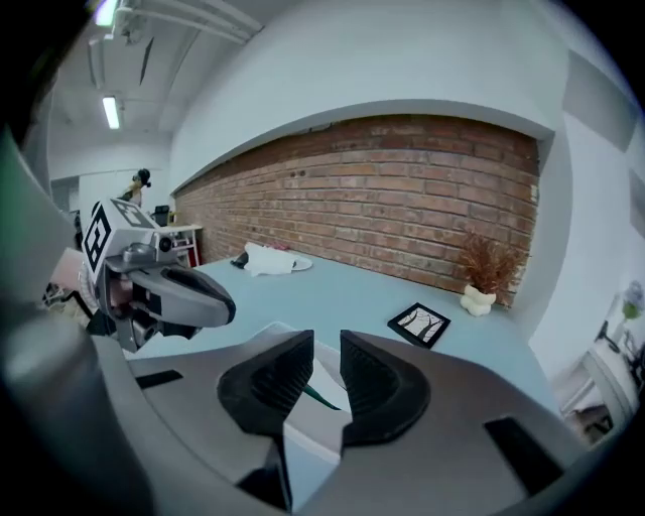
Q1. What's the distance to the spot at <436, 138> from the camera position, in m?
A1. 0.412 m

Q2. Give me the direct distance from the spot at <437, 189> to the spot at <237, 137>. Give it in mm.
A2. 1211 mm

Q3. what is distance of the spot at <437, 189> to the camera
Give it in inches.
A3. 18.4 in

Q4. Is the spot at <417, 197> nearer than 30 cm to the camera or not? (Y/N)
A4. N

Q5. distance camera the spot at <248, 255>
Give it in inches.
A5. 24.2 in

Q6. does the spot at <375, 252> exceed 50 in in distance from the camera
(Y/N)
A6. N

